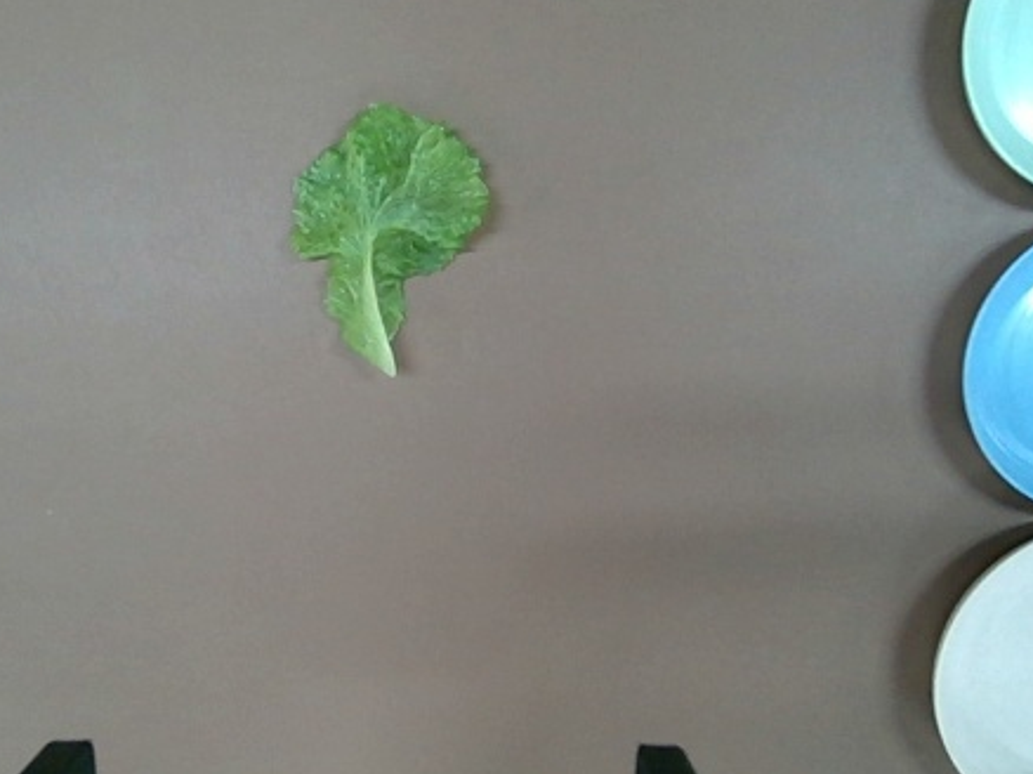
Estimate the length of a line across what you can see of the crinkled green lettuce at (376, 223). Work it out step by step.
Real size ≈ 13.7 cm
Opposite edges: (328, 307), (434, 123)
Size in pixels = √((434 − 328)² + (307 − 123)²) = 212 px
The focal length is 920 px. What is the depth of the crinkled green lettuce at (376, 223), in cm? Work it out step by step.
Depth = focal length × real size ÷ size in pixels = 920 × 13.7 ÷ 212 = 59.5 cm
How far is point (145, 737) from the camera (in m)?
0.68
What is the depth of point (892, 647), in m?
0.64
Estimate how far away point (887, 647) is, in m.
0.64
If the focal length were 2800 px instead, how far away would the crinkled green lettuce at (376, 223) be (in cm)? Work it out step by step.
Depth = focal length × real size ÷ size in pixels = 2800 × 13.7 ÷ 212 = 180.9 cm
